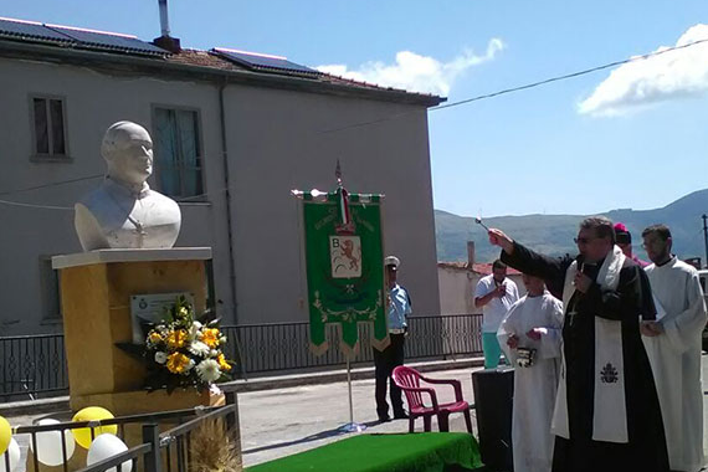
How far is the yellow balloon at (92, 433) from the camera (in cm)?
474.2
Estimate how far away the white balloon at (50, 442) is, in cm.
493.0
